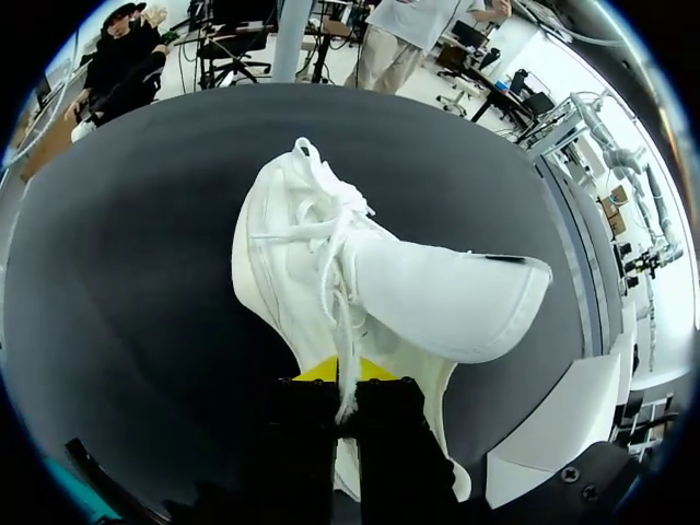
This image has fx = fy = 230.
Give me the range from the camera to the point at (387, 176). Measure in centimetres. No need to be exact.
29 centimetres from the camera.
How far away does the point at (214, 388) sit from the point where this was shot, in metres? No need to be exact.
That's 0.16 metres.
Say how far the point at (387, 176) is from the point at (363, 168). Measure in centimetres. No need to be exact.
roughly 3 centimetres
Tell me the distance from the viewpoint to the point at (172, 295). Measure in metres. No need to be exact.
About 0.18 metres.
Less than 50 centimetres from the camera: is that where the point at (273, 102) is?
yep
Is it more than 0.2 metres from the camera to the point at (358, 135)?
yep
